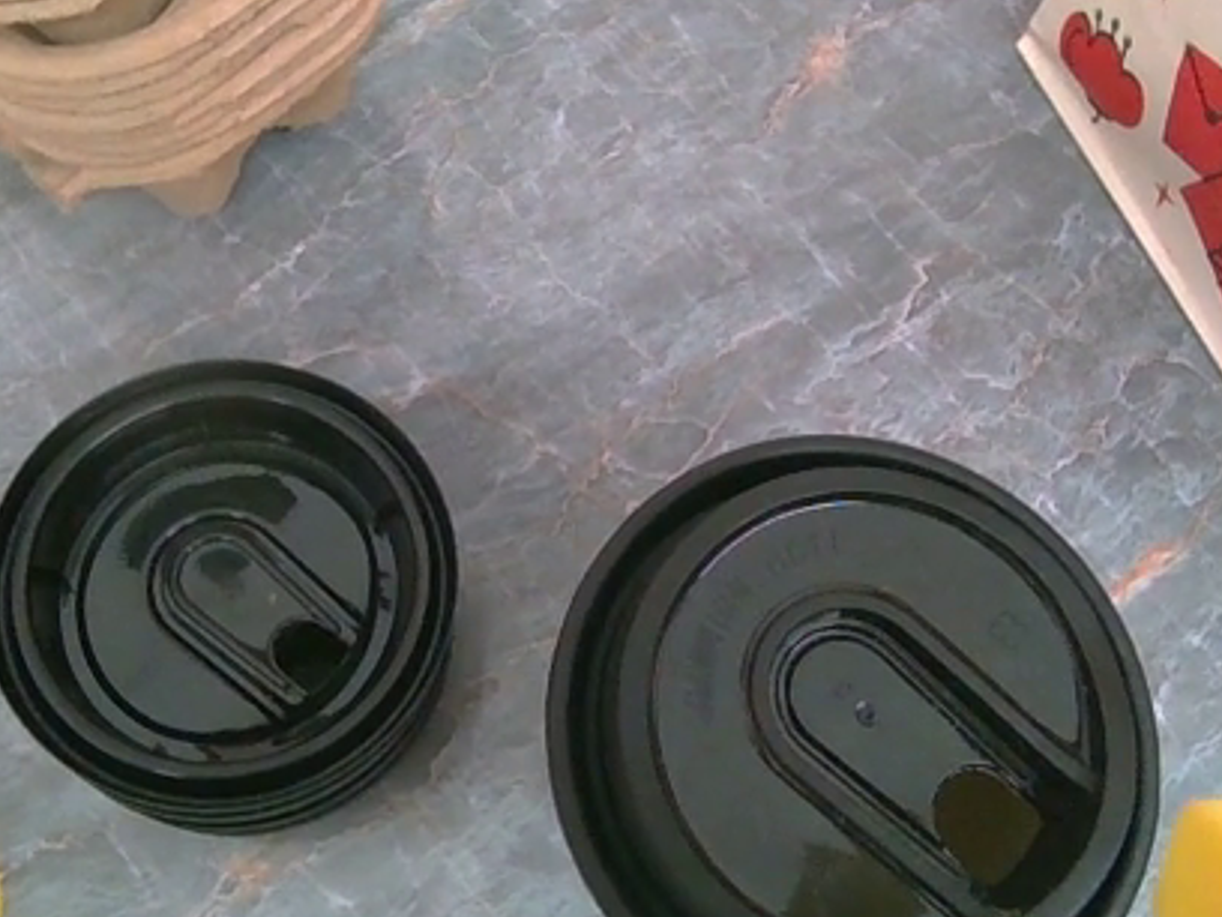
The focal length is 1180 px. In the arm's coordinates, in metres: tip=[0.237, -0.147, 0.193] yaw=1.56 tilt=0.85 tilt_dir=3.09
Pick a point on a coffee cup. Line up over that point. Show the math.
Coffee cup: pixel (852, 741)
Going straight down, the gripper lands at: (541, 893)
Gap right in the image ~ 0.041 m
Gap up in the image ~ 0.017 m
Image right, in the arm's axes = (cos(yaw), sin(yaw)) = (cos(1.56), sin(1.56)) = (0.011, 1.000)
Image up, in the arm's axes = (-sin(yaw), cos(yaw)) = (-1.000, 0.011)
Move = gap right * image right + gap up * image up = 0.041 * (0.011, 1.000) + 0.017 * (-1.000, 0.011) = (-0.017, 0.041) m
Goal = tip + move = (0.237, -0.147) + (-0.017, 0.041) = (0.220, -0.106) m
Length of the move = sqrt((-0.017)**2 + 0.041**2) = 0.044 m
Already lined up (within 0.02 m)? 0.044 >= 0.02, so no
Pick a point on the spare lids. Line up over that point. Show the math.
Spare lids: pixel (220, 591)
Going straight down, the gripper lands at: (541, 893)
Gap right in the image ~ -0.068 m
Gap up in the image ~ 0.057 m
Image right, in the arm's axes = (cos(yaw), sin(yaw)) = (cos(1.56), sin(1.56)) = (0.011, 1.000)
Image up, in the arm's axes = (-sin(yaw), cos(yaw)) = (-1.000, 0.011)
Move = gap right * image right + gap up * image up = -0.068 * (0.011, 1.000) + 0.057 * (-1.000, 0.011) = (-0.058, -0.067) m
Goal = tip + move = (0.237, -0.147) + (-0.058, -0.067) = (0.179, -0.214) m
Length of the move = sqrt((-0.058)**2 + (-0.067)**2) = 0.089 m
Already lined up (within 0.02 m)? 0.089 >= 0.02, so no
